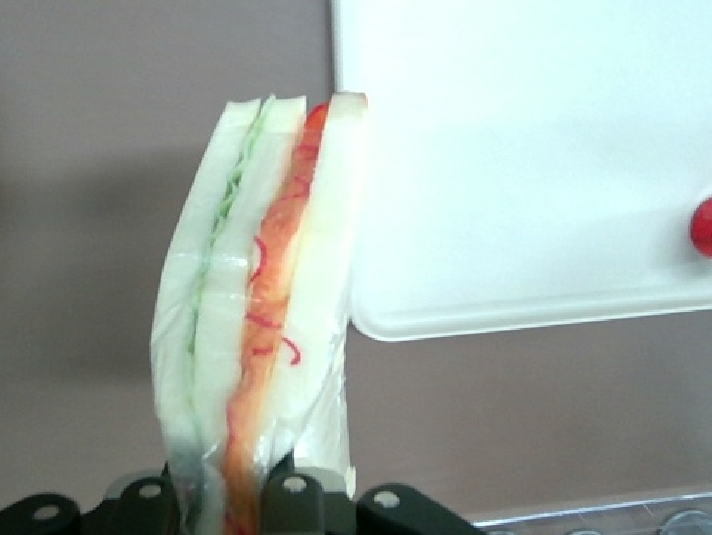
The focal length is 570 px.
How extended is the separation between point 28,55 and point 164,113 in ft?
0.279

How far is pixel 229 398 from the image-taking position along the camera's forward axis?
0.407ft

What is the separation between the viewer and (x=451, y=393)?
44.5 cm

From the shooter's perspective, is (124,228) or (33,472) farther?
(33,472)

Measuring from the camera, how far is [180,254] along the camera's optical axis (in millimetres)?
141

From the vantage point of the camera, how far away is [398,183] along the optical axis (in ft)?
1.270

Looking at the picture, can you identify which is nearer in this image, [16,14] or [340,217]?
[340,217]

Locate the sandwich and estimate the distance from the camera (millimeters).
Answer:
(263, 309), 133 millimeters

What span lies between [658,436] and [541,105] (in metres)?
0.295

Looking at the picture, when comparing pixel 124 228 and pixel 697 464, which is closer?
pixel 124 228

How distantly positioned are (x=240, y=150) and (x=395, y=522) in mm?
108

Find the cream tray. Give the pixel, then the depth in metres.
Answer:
(566, 118), 0.395 metres

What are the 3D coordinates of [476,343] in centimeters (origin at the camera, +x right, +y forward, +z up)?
(8.9, 43.6, -5.6)

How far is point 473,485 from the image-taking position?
47.3 cm

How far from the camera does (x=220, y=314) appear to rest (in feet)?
0.430

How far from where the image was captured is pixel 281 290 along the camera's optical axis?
136 millimetres

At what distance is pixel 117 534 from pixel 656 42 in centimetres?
42.9

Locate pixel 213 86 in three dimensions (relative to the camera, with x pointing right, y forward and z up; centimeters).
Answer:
(-9.0, 35.0, 11.4)

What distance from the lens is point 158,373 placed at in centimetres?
12.7
